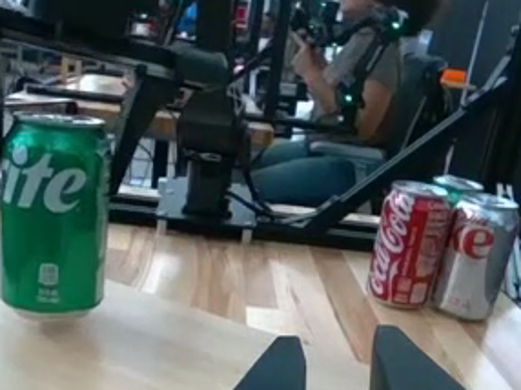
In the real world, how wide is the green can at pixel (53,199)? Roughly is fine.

6 centimeters

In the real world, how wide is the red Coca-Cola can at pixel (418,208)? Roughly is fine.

7 centimeters

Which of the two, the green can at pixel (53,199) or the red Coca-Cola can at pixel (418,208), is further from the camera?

the red Coca-Cola can

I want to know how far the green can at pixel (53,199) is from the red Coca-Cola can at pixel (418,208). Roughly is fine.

37 centimeters

